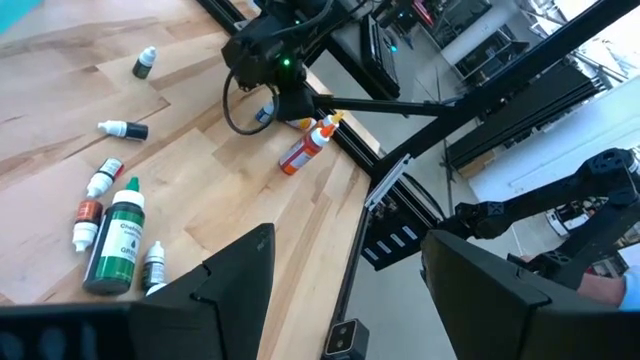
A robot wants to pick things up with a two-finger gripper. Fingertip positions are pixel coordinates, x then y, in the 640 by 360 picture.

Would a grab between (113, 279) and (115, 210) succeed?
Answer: No

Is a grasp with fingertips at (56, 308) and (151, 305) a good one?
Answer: No

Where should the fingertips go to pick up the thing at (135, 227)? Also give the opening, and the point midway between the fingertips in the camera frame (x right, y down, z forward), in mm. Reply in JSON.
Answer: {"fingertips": [[69, 239], [153, 246]], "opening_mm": 69, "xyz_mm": [-196, 56, 302]}

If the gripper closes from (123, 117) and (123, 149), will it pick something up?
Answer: Yes

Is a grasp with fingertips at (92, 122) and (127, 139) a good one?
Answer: No

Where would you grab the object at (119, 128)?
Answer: [[121, 120], [124, 146]]

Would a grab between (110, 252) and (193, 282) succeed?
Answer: No

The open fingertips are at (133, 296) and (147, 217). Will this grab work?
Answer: No

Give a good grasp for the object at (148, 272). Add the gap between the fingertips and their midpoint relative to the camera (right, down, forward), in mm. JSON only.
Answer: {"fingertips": [[146, 310], [157, 231]], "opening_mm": 82, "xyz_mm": [-168, 83, 318]}

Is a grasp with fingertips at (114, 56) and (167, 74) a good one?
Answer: Yes

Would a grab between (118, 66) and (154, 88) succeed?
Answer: No

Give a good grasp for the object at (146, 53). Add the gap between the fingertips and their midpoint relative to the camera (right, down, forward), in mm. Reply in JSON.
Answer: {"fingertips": [[128, 58], [157, 75]], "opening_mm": 39, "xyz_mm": [-244, -160, 437]}

